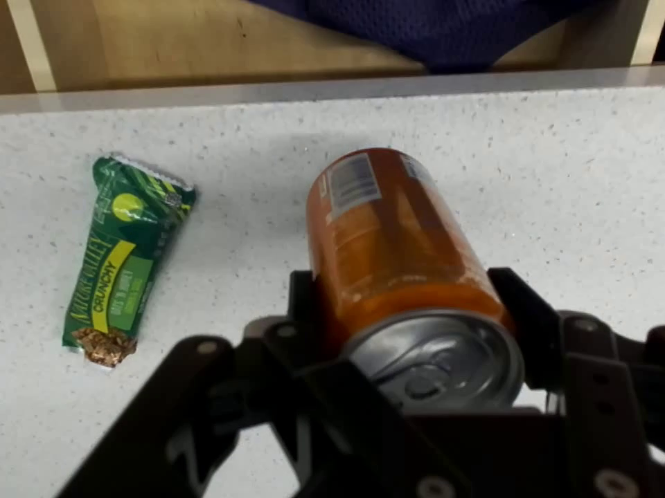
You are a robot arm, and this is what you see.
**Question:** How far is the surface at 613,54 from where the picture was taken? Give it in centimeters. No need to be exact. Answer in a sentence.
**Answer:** The camera sees the surface at 613,54 at a depth of 34 centimeters.

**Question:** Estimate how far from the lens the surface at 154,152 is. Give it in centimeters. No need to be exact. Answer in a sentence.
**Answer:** In camera coordinates, the surface at 154,152 has a depth of 26 centimeters.

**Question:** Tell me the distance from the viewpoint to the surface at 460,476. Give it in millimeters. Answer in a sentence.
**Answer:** Measured from the camera, the surface at 460,476 is 74 millimeters away.

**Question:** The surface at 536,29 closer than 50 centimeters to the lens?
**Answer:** Yes.

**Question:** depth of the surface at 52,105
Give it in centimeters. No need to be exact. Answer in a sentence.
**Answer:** In this image, the depth of the surface at 52,105 is roughly 25 centimeters.

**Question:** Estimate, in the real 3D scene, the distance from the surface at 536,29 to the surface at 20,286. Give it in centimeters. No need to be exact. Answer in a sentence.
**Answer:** The direct distance between the surface at 536,29 and the surface at 20,286 works out to 36 centimeters.

